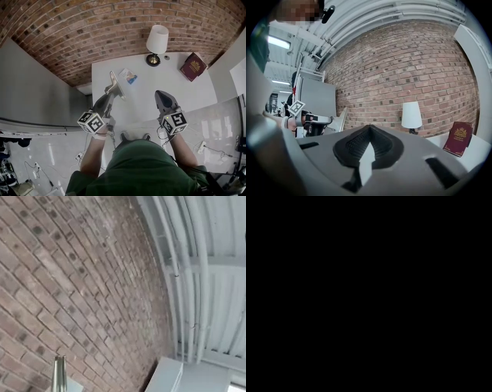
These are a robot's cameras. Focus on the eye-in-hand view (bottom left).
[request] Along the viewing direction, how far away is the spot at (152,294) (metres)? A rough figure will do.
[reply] 1.4
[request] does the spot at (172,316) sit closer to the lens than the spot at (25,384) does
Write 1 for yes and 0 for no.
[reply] 0
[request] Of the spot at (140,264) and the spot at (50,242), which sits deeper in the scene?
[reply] spot at (140,264)
